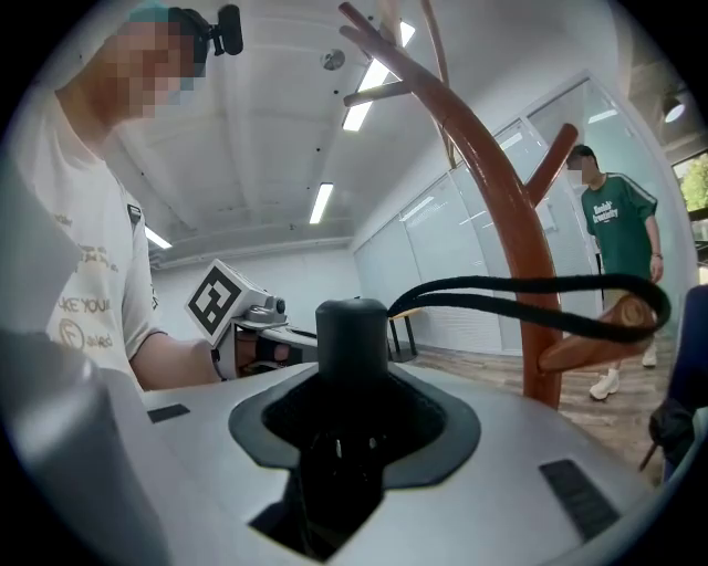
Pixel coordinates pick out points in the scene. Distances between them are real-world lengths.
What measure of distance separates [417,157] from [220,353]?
303.3 centimetres

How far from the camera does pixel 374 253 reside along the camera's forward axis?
12.481ft

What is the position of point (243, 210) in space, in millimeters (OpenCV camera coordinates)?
(-2770, -1762, 3472)

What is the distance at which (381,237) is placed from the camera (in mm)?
3447

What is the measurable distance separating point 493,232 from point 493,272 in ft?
1.46

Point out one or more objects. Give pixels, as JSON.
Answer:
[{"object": "low peg", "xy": [604, 332]}]

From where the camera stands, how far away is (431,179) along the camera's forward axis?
2055 millimetres

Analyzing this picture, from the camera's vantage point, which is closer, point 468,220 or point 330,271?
point 468,220

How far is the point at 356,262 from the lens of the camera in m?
4.73

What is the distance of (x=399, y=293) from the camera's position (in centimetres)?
323.9

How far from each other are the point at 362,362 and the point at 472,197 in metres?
2.30

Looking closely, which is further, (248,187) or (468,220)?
(248,187)

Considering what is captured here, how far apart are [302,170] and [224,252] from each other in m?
2.73

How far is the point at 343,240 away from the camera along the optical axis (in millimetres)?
4657

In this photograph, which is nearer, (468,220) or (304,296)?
(468,220)

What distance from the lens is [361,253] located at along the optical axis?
14.416 feet

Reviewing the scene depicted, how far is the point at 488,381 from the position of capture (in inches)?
48.11

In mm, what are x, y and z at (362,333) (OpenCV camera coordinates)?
(3, 24, 76)
